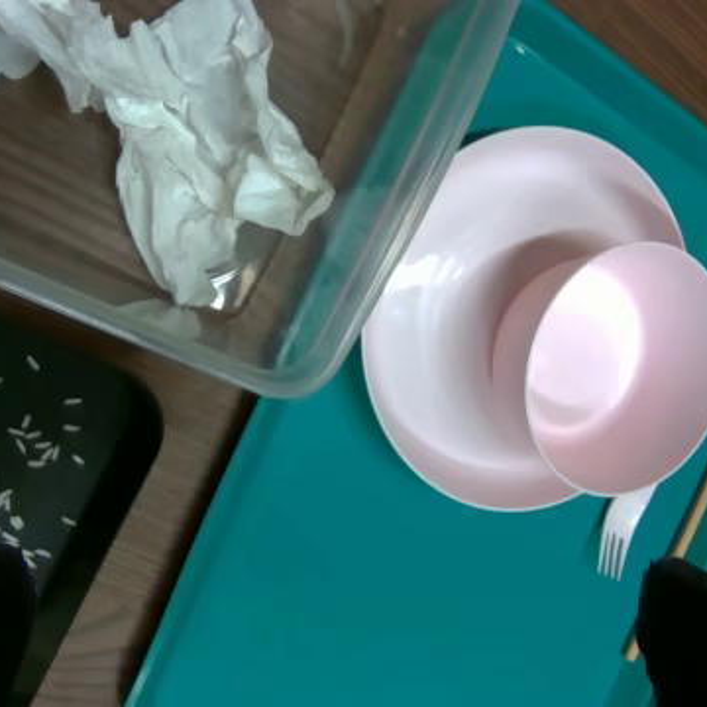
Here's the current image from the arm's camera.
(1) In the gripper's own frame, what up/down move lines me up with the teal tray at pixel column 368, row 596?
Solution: 0.18 m down
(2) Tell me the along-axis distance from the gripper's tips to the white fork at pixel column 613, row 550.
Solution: Approx. 0.21 m
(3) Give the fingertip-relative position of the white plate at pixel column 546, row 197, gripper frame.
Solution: 0.10 m to the right, 0.00 m up, 0.25 m forward
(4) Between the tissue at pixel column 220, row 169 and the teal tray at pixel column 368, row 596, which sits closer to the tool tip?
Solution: The tissue
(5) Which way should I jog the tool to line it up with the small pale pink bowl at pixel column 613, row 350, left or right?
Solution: Right
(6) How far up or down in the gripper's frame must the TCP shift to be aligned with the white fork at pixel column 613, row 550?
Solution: 0.19 m down
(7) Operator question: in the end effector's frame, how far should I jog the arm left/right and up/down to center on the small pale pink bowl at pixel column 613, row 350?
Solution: 0.15 m to the right, 0.08 m down
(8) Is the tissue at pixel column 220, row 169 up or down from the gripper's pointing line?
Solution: Up
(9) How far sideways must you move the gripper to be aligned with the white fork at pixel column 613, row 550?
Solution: 0.16 m to the right
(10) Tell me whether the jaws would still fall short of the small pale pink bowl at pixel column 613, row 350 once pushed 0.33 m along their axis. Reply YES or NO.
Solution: NO
